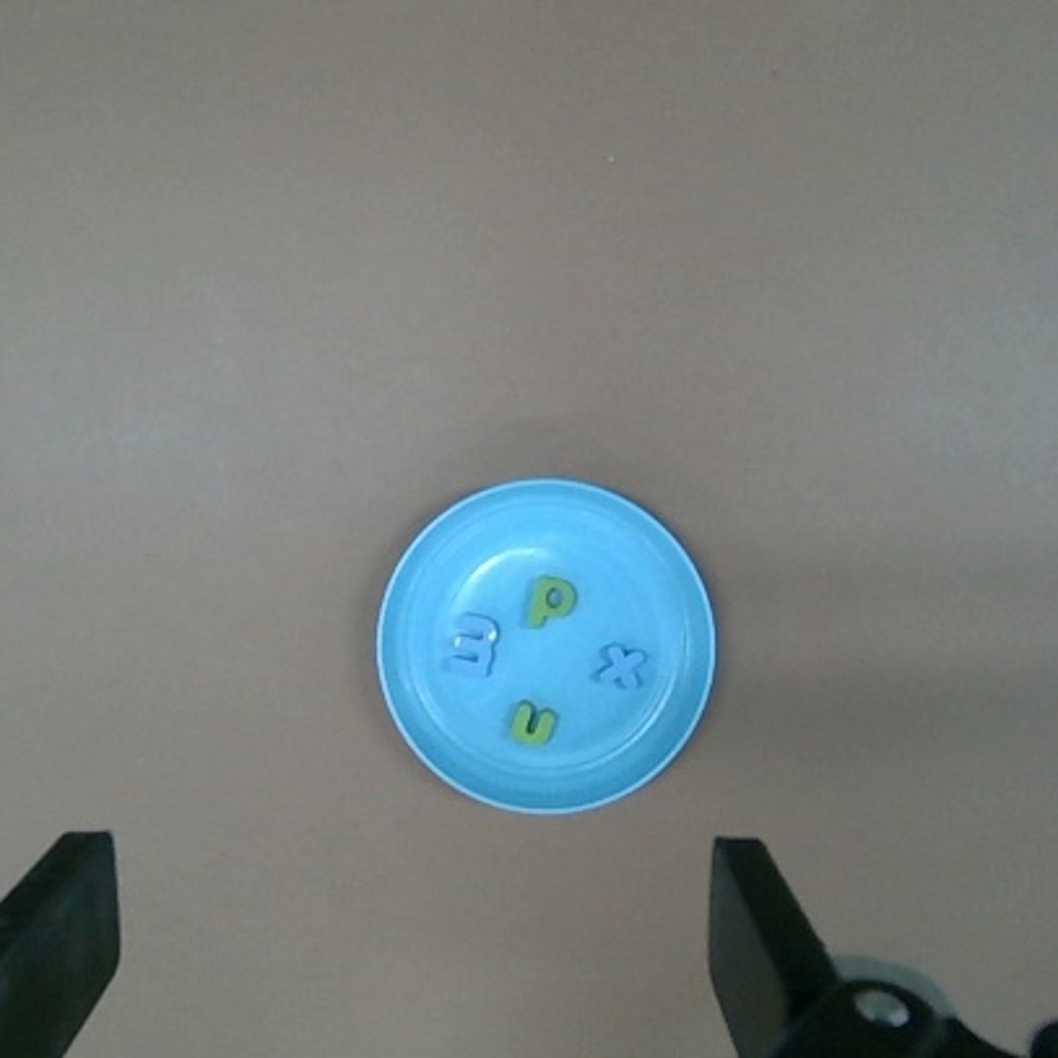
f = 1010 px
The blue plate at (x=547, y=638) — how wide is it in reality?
0.199 metres
